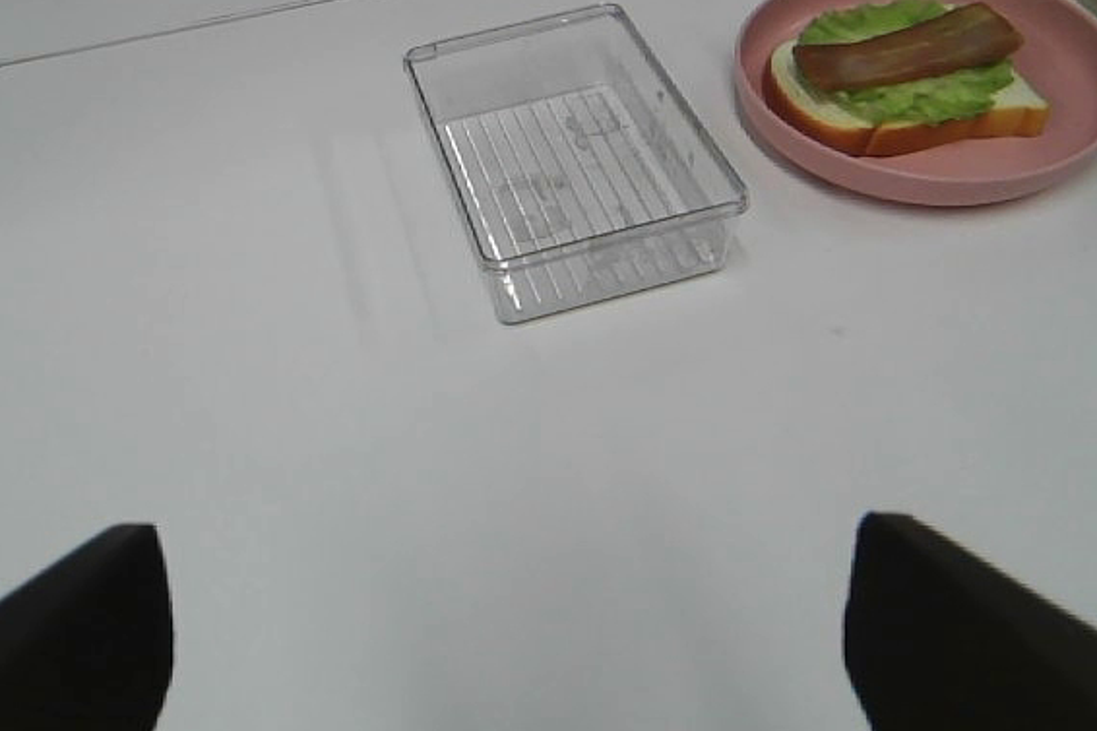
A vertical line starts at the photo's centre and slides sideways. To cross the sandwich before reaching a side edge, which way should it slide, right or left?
right

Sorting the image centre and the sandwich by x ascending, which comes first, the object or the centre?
the centre

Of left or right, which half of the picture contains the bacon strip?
right

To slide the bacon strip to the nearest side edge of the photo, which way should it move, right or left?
right

